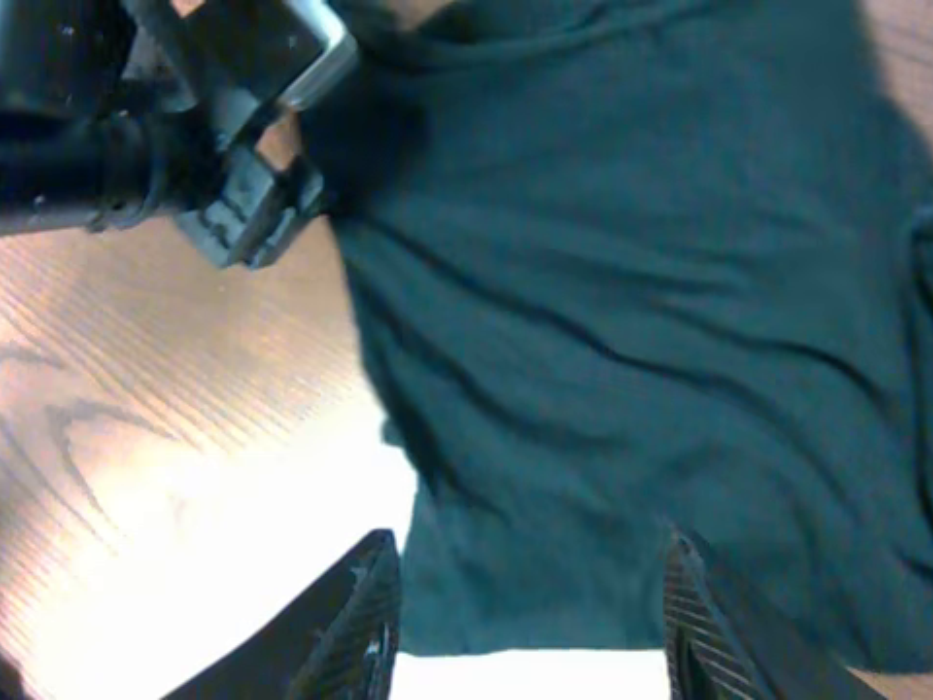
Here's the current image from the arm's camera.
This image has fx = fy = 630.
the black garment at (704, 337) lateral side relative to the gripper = right
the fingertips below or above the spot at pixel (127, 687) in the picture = above
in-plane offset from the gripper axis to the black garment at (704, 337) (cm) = right: 8.9, down: 6.3
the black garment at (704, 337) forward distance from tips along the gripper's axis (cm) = 23.4
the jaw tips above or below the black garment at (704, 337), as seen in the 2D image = below
